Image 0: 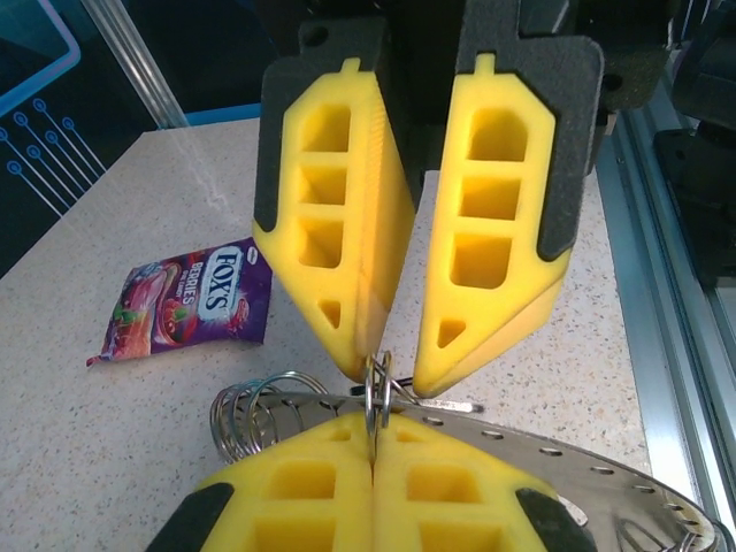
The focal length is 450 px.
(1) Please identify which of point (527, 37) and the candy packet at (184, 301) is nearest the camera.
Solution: point (527, 37)
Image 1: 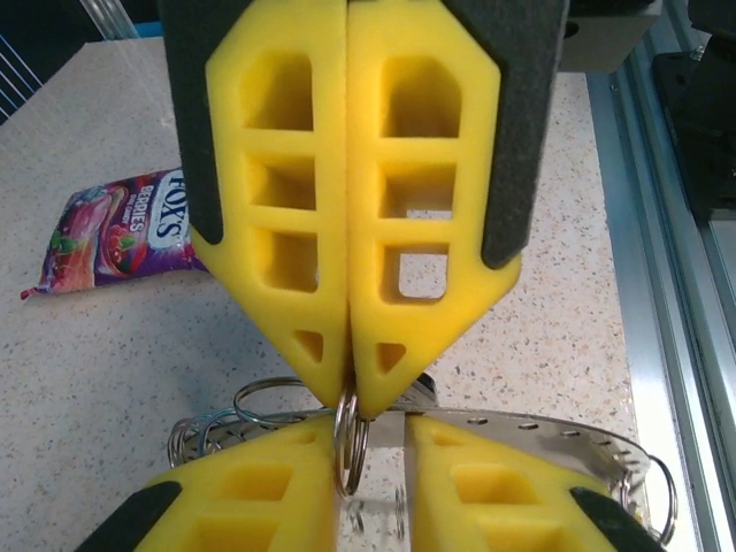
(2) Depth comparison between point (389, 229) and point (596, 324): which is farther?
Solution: point (596, 324)
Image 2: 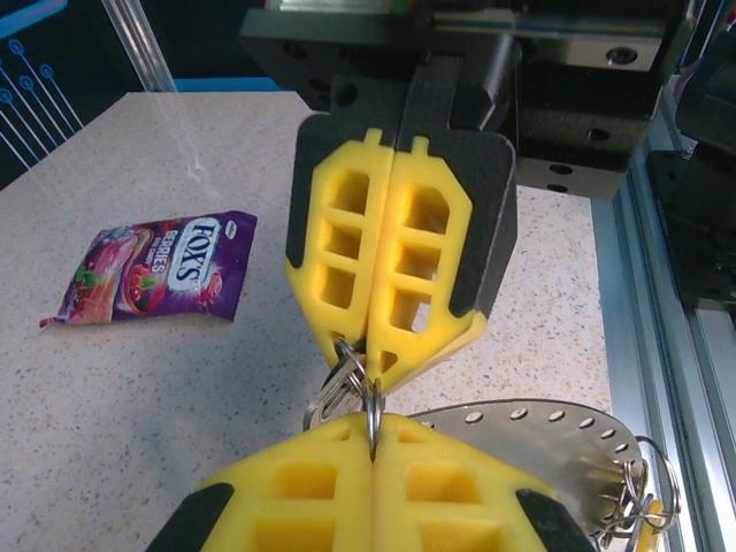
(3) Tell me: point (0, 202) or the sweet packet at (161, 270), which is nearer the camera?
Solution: sweet packet at (161, 270)
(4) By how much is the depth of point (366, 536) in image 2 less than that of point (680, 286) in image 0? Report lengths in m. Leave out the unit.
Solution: 0.281
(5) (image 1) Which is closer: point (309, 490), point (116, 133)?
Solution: point (309, 490)
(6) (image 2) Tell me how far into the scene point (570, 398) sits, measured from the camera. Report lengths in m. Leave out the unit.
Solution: 0.291
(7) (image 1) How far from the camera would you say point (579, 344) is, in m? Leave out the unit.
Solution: 0.270
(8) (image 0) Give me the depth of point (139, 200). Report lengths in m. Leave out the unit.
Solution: 0.621
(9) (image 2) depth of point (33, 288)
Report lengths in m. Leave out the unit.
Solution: 0.434
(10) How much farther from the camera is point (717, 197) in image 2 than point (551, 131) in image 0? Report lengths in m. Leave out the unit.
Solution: 0.262
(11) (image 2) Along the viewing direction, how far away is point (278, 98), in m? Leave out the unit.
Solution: 0.658
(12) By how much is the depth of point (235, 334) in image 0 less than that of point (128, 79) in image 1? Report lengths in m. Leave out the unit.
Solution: 0.206
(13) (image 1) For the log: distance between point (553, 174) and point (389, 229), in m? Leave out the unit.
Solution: 0.334
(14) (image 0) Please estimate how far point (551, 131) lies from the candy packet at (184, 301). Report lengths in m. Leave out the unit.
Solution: 0.386
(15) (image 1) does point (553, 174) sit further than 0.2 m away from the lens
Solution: yep
